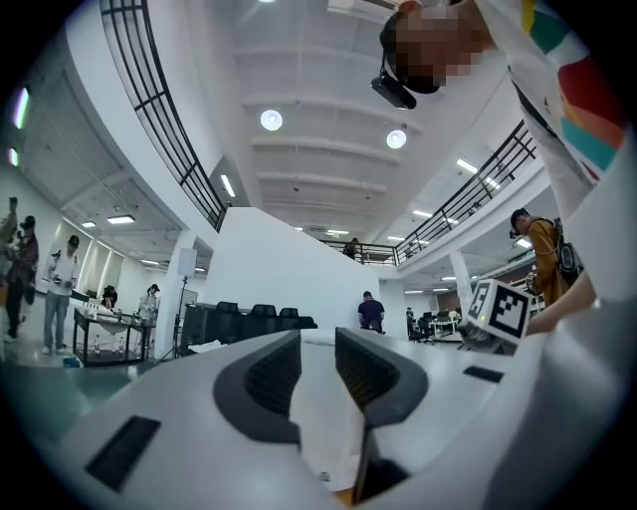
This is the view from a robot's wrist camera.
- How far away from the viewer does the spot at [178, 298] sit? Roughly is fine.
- The spot at [178, 298] sits about 213 centimetres away.
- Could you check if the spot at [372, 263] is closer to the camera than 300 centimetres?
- No.
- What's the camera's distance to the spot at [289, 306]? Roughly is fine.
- About 310 centimetres from the camera.
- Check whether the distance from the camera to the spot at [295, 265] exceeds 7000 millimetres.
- No.
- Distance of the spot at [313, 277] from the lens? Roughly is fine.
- It's about 342 centimetres away.
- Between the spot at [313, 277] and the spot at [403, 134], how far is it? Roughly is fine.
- Around 431 centimetres, point to point.
